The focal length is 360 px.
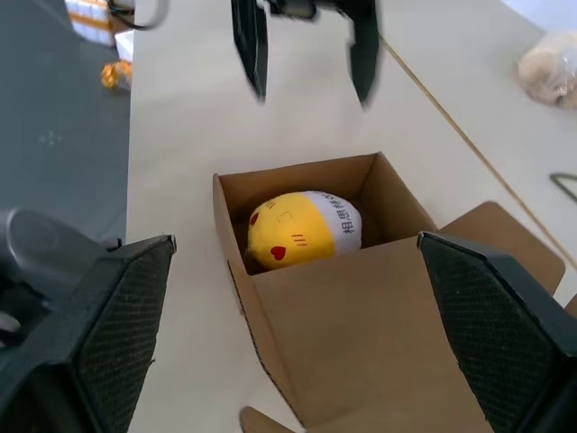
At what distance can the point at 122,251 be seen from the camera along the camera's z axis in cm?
7.9

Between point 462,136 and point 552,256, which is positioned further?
point 462,136

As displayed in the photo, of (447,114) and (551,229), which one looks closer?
(551,229)

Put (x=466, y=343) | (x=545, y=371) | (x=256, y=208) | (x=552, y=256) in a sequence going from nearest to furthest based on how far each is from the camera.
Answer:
1. (x=545, y=371)
2. (x=466, y=343)
3. (x=552, y=256)
4. (x=256, y=208)

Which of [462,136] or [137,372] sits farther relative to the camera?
[462,136]

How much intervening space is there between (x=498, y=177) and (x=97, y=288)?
0.429 metres

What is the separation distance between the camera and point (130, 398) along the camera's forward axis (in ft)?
0.236

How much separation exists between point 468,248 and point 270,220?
0.183 m

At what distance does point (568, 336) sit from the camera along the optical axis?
5.7 centimetres

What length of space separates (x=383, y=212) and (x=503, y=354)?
0.780 feet

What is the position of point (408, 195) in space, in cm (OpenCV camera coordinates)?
(9.6, -1.6, 27.2)

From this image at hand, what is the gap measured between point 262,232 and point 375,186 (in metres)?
0.112

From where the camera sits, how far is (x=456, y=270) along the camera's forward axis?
0.274 ft

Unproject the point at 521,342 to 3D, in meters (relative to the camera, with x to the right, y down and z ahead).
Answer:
(0.042, 0.022, 0.062)

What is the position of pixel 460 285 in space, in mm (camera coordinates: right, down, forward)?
(41, 16, 82)

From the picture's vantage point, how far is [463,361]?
0.266 ft

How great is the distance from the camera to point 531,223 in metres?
0.352

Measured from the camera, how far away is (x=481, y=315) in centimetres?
7.3

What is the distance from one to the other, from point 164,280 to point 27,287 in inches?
14.04

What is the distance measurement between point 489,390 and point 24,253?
41.2 centimetres

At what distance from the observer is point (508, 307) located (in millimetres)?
65

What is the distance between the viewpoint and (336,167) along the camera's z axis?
0.963 feet

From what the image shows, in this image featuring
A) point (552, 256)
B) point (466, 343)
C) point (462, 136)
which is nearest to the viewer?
point (466, 343)
